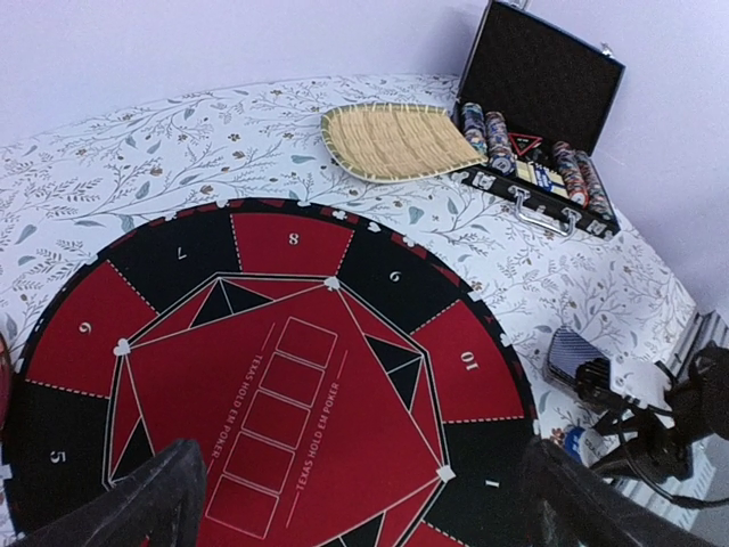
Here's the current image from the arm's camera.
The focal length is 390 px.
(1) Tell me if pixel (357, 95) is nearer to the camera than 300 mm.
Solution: no
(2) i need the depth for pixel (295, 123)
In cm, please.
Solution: about 52.4 cm
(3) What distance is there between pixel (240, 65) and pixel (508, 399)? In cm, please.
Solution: about 58.7 cm
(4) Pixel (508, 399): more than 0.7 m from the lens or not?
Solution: no
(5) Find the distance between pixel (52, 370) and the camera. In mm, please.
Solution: about 248 mm
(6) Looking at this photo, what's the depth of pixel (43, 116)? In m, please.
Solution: about 0.395 m
